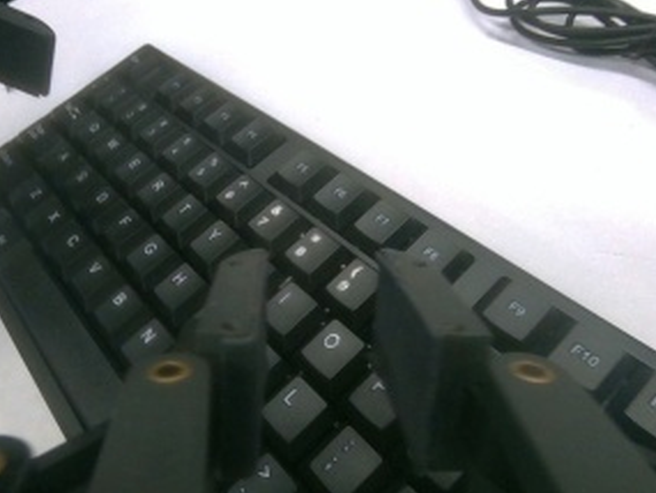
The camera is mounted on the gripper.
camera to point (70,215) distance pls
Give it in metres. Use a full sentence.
Relative to the camera, point (70,215) sits at a depth of 0.188 metres.
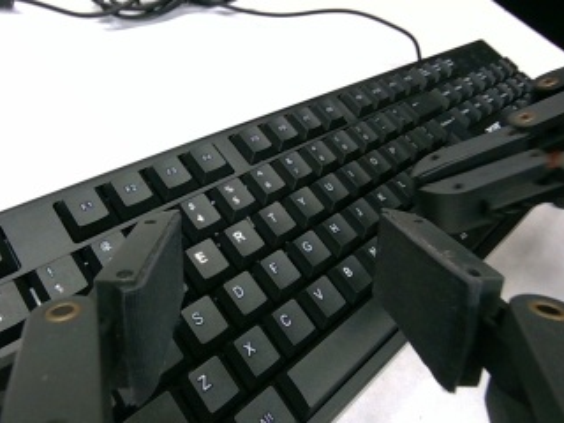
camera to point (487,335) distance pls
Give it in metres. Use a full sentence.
Relative to the camera, point (487,335) sits at a depth of 0.072 metres.
